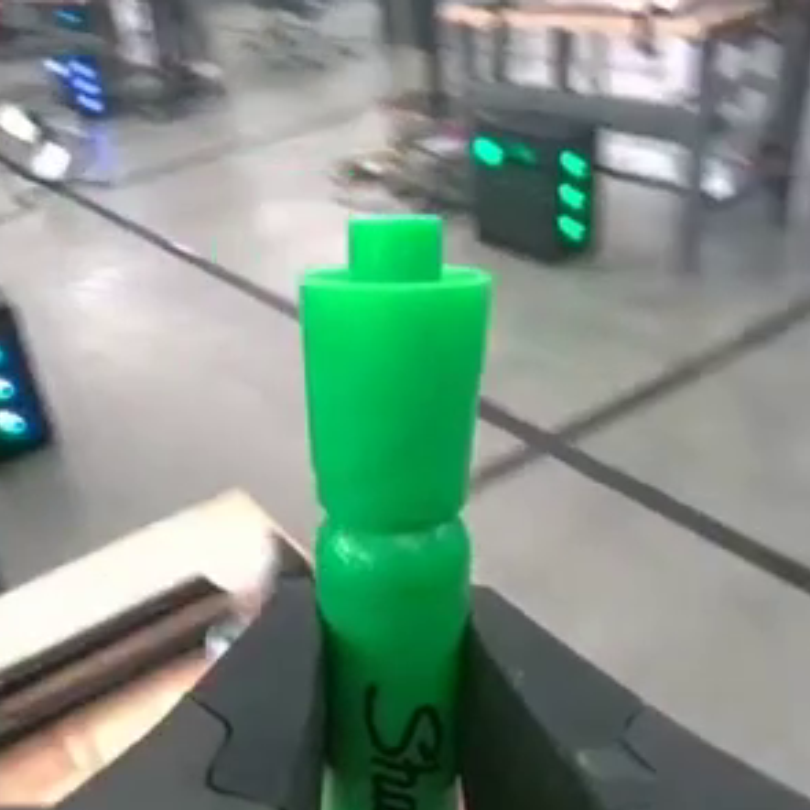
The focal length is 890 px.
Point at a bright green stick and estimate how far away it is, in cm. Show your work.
Pixel: (394, 361)
Edge pixels: (317, 601), (470, 601)
Apparent size = 470 - 317 = 153 px
True size ≈ 1.7 cm
Depth = focal length · true size / apparent size = 890 · 1.7 / 153 = 9.9 cm
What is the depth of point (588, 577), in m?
2.044
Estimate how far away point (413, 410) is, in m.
0.099
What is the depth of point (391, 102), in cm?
555.4
